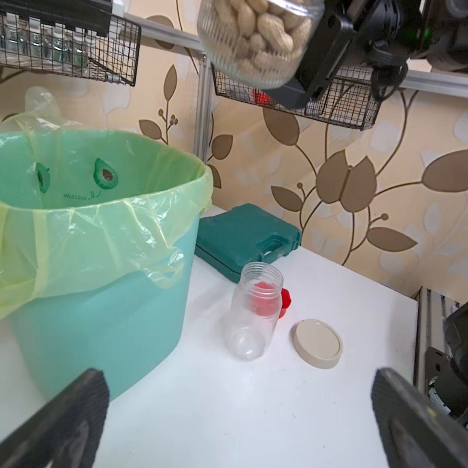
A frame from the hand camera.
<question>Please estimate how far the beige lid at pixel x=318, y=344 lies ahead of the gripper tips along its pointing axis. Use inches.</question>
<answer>Close to 9.9 in.</answer>
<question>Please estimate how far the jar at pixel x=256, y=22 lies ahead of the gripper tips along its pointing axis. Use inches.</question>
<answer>Close to 6.2 in.</answer>
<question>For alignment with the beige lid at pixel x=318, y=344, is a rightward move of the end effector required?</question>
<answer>yep</answer>
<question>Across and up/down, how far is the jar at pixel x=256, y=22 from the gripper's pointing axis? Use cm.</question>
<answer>You'd move 1.0 cm right and 12.1 cm up.</answer>
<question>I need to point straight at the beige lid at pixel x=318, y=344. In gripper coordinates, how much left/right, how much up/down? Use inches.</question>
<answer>Move 5.0 in right and 10.7 in down.</answer>
